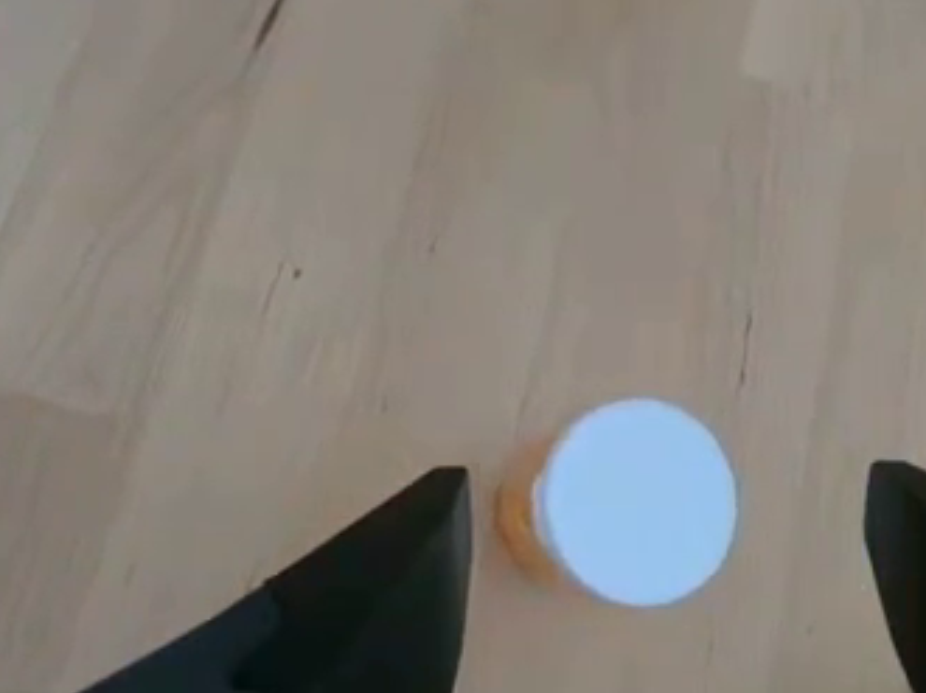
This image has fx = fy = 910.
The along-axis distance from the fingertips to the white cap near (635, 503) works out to 8.0 centimetres.
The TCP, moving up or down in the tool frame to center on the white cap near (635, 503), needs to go 4.5 centimetres down.
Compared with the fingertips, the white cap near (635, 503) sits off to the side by 0.1 centimetres left.
